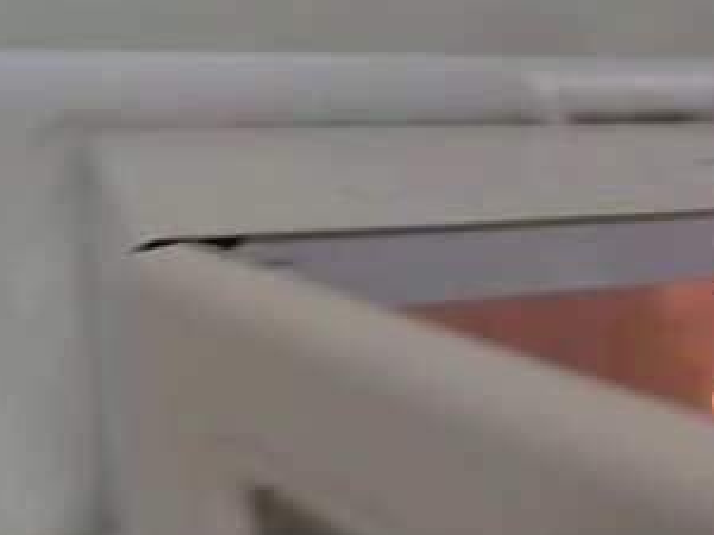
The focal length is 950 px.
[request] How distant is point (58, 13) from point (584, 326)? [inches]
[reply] 16.4
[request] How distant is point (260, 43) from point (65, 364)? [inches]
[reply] 9.9
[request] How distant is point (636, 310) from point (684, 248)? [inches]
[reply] 1.2
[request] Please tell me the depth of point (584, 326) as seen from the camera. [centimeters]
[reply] 33.7
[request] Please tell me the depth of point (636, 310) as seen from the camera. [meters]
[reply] 0.347
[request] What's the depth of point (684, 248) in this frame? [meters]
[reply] 0.350
